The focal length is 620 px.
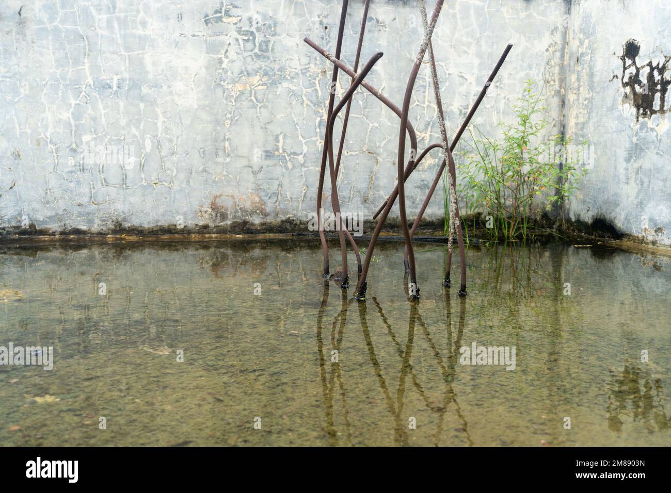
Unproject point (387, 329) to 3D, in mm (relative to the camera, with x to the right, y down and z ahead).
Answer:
(208, 333, 2494)

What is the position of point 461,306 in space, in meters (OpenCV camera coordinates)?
(0.58, 0.27, 2.84)

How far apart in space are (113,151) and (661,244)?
4003mm

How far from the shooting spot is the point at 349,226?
5.07 meters

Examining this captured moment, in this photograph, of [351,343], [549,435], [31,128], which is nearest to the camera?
[549,435]

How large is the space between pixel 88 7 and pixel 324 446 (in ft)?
14.2

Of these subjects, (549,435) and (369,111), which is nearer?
(549,435)

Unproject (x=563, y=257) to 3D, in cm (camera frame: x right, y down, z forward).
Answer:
(150, 7, 408)

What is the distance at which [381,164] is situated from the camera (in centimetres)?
504

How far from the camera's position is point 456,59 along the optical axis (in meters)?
5.04

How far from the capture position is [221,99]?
485 cm

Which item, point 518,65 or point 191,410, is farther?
point 518,65

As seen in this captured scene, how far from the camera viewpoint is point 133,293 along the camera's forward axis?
312 cm

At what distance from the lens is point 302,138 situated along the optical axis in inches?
195

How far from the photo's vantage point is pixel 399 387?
1882 millimetres

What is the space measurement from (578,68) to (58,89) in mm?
4049

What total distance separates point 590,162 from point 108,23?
3869 mm

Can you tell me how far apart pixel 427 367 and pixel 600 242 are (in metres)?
3.16

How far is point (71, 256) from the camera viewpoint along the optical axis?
4.17m

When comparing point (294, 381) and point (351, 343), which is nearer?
point (294, 381)

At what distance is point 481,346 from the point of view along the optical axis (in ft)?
7.41

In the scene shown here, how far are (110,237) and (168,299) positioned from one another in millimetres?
2072

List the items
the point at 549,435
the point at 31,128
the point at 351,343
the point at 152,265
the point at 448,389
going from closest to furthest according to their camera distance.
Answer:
the point at 549,435 < the point at 448,389 < the point at 351,343 < the point at 152,265 < the point at 31,128
